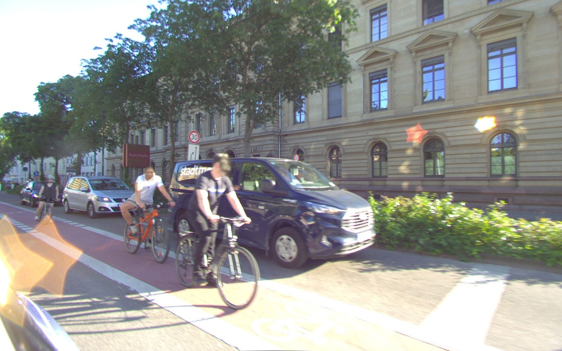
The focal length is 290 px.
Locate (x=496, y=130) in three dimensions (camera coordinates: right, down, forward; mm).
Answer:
(12120, -2347, 16093)

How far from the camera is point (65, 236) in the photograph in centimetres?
793

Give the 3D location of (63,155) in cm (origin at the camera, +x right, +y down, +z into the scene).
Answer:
(-2190, -188, 2995)

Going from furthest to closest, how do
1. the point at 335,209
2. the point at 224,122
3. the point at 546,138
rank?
the point at 224,122 > the point at 546,138 > the point at 335,209

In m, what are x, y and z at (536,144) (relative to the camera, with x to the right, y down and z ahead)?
(13.22, -1.48, 14.86)

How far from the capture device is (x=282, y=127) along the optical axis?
26.0 m

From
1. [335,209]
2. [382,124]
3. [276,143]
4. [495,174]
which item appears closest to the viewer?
[335,209]

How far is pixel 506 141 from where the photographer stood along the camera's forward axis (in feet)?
52.4

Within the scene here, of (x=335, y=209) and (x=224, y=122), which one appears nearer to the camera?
(x=335, y=209)

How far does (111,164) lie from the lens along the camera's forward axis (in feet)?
166

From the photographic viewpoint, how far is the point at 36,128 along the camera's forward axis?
81.8 ft

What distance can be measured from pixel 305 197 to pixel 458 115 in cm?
1642

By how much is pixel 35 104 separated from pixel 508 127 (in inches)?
1321

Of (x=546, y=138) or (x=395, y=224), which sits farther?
(x=546, y=138)

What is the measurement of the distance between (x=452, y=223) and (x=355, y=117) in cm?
1656

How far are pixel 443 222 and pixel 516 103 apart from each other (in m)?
13.9

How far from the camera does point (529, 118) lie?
15061mm

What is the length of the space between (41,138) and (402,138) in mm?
29072

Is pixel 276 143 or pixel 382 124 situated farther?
pixel 276 143

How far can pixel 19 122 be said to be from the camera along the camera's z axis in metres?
24.5

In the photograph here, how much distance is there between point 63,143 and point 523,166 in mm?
33733

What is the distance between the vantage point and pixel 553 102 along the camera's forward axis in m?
14.5

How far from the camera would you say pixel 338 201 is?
4817 mm
